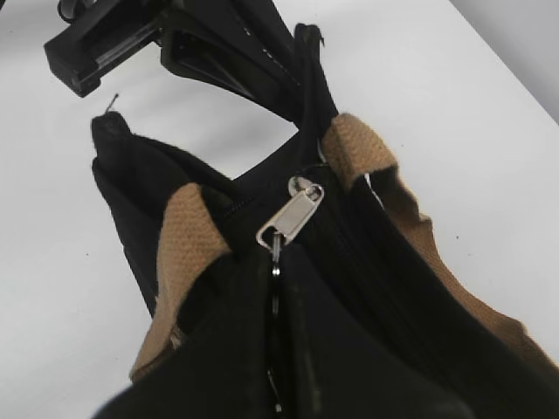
> camera to pixel 58,236 distance pls
Answer in a sentence.
The camera sees pixel 58,236 at a depth of 32.6 cm.
> Between pixel 51,320 and pixel 24,67, how much farther out is the latter? Answer in a sentence.
The depth offset of pixel 24,67 relative to pixel 51,320 is 7.1 cm.
> What distance is pixel 430,168 from the camera at? Answer in a sentence.
The range from the camera to pixel 430,168 is 36.5 cm.
> Distance from pixel 24,67 to pixel 440,188? Answer in a sentence.
Measured point to point, pixel 440,188 and pixel 24,67 are 37.1 cm apart.
> depth from camera for pixel 249,397
Answer in a sentence.
Along the camera's viewing axis, pixel 249,397 is 5.8 cm out.
> How far back from the lens is pixel 440,188? Answer in a sentence.
Relative to the camera, pixel 440,188 sits at a depth of 35.9 cm.
> Estimate the camera's range to pixel 39,86. Answer in a sentence.
The depth at pixel 39,86 is 37.0 cm.
